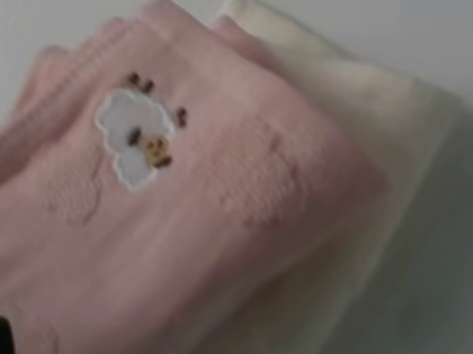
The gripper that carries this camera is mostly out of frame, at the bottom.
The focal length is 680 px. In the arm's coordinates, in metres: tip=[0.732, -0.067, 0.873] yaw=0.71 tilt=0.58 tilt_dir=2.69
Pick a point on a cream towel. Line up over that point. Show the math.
Cream towel: at (367, 226)
Spot straight below the gripper: (366, 294)
Offset right in the image ≈ 0.003 m
Offset up in the image ≈ 0.026 m
Image right, in the arm's axes = (cos(yaw), sin(yaw)) = (cos(0.71), sin(0.71)) = (0.758, 0.652)
Image up, in the arm's axes = (-sin(yaw), cos(yaw)) = (-0.652, 0.758)
Move = offset right × image right + offset up × image up = 0.003 × (0.758, 0.652) + 0.026 × (-0.652, 0.758) = (-0.015, 0.022) m
Target = tip + move = (0.732, -0.067) + (-0.015, 0.022) = (0.717, -0.045) m
Distance to move = √((-0.015)² + 0.022²) = 0.027 m
Lined up before the move (within 0.02 m)? 0.027 ≥ 0.02, so no
